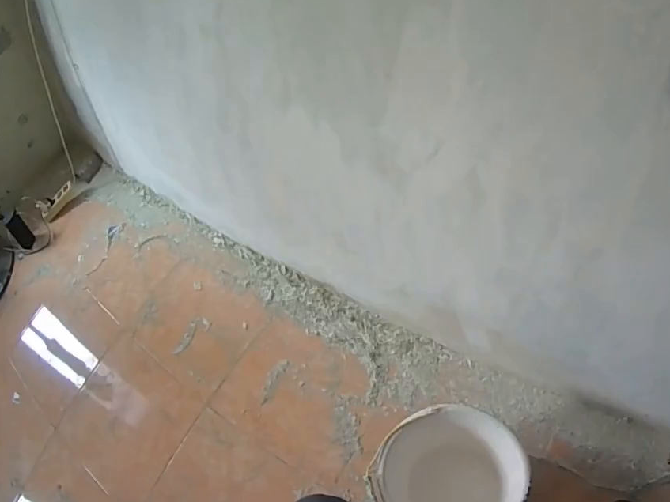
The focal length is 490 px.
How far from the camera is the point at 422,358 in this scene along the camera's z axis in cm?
118.6

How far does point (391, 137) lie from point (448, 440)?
0.593 m

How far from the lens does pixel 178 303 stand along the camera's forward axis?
142.8cm

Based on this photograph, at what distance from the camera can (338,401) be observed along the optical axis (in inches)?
45.39

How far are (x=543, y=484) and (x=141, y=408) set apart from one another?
3.514 ft

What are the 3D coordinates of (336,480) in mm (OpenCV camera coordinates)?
(-33, 519, 1041)

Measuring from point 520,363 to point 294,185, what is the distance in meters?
0.654

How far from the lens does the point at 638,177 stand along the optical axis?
1.690 ft

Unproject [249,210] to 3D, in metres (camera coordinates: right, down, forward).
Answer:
(-0.238, -0.104, 1.305)

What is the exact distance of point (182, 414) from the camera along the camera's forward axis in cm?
121.5

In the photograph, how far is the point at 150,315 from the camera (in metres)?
1.424

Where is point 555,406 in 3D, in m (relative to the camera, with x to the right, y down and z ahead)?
(0.505, 0.384, 1.036)

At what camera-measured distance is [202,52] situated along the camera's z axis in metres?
0.904

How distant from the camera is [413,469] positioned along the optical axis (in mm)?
934

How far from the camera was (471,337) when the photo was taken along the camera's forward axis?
1.087 m

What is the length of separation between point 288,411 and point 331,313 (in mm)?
289
